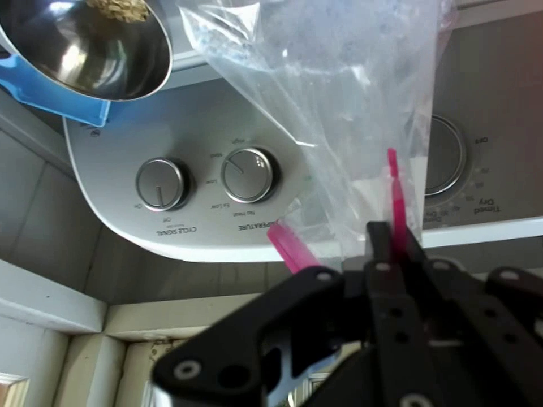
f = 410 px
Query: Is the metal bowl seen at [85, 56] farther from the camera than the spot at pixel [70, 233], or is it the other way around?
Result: The spot at pixel [70, 233]
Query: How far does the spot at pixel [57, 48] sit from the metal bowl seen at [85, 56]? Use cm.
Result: 2.0 cm
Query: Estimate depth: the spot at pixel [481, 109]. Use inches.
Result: 12.9 in
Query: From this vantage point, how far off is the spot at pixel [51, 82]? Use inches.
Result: 15.3 in
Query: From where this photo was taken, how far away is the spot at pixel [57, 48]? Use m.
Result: 0.350 m
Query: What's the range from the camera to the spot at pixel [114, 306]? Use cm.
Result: 66.8 cm
